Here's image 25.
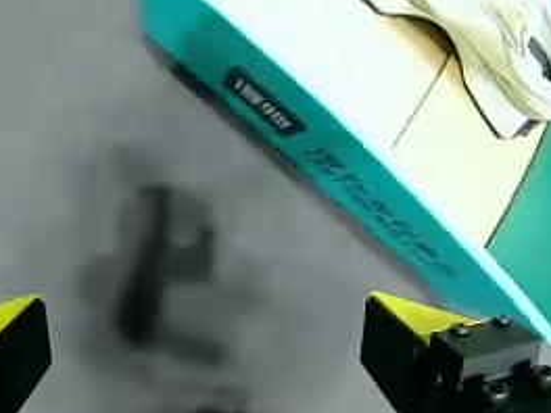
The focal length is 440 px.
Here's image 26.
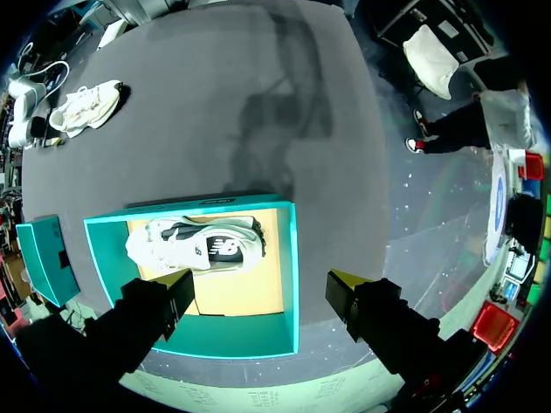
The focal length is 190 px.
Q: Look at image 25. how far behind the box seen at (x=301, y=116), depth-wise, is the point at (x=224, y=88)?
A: 5.7 centimeters
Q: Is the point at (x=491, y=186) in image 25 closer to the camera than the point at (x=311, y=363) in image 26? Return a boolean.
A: true
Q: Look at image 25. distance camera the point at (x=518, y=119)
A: 35.3 centimeters
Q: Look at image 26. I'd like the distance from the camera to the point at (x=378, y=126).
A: 37.9 centimeters
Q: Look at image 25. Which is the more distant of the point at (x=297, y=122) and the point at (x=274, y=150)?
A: the point at (x=274, y=150)
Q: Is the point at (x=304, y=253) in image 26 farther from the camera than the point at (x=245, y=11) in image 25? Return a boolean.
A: true
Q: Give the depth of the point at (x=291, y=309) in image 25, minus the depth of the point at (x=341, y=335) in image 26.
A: -92.9 centimeters
